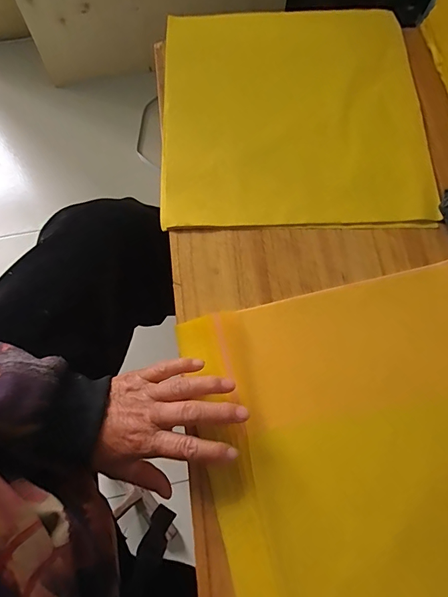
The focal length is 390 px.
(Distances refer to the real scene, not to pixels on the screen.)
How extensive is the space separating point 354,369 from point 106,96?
36.12 inches

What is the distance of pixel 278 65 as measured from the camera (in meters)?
0.467

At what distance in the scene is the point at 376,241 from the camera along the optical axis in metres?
0.415

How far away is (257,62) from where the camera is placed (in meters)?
0.463

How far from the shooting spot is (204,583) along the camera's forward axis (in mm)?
318

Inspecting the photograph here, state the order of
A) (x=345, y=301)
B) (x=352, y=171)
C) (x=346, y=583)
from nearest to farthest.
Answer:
(x=346, y=583), (x=345, y=301), (x=352, y=171)

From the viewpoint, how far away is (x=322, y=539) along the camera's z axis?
322mm

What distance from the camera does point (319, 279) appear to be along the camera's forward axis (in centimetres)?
39.9

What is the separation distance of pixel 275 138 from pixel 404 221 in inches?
6.70

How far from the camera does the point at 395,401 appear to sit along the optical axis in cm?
36.7

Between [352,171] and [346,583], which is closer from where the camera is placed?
[346,583]

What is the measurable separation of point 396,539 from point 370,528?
2.3cm

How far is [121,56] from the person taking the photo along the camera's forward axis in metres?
0.977

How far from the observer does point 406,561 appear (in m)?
0.320

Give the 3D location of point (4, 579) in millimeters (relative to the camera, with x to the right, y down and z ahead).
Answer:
(-123, 157, 220)

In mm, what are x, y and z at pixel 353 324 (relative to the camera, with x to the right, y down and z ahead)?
(127, 26, 384)

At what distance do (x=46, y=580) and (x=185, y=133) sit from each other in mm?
418

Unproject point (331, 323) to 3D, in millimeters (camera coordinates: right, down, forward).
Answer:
(105, 24, 383)

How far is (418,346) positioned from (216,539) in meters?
0.253

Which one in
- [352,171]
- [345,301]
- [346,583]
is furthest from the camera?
[352,171]

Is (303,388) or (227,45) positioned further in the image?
(227,45)

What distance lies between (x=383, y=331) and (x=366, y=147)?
21.5 cm

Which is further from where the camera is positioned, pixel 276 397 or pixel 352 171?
pixel 352 171
